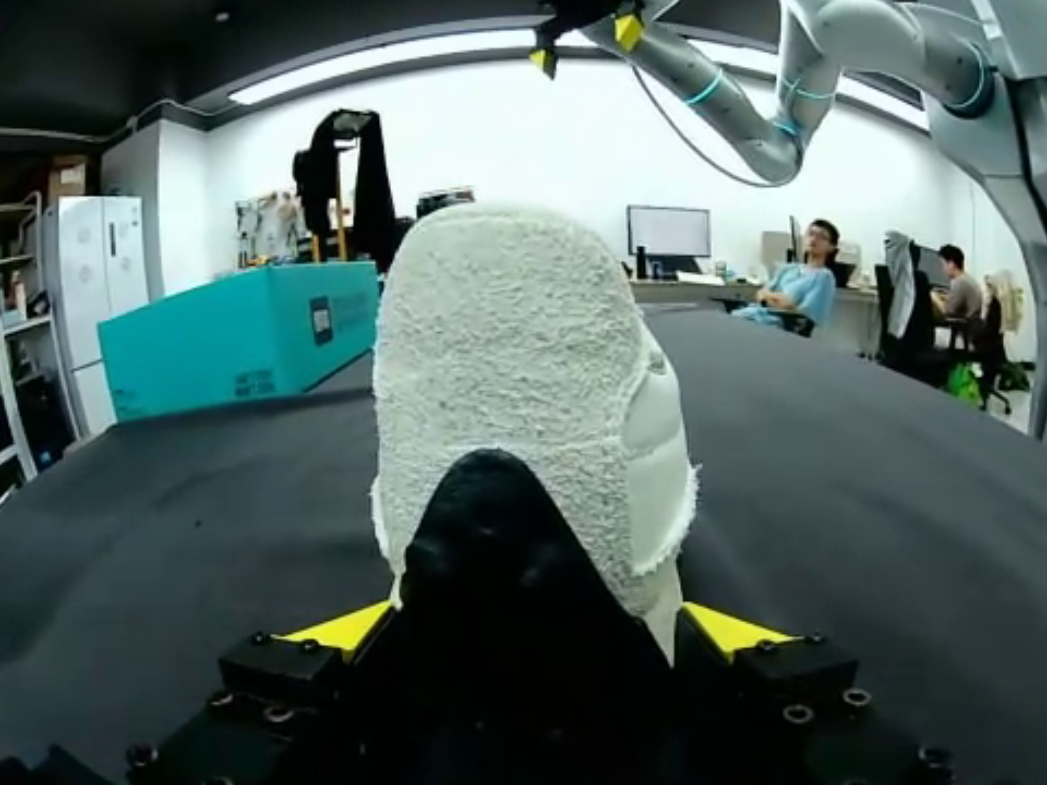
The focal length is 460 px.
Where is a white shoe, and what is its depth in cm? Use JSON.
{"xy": [518, 347], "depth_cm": 7.4}
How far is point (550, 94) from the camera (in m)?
2.608
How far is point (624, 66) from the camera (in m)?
2.532
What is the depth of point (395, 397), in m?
0.082
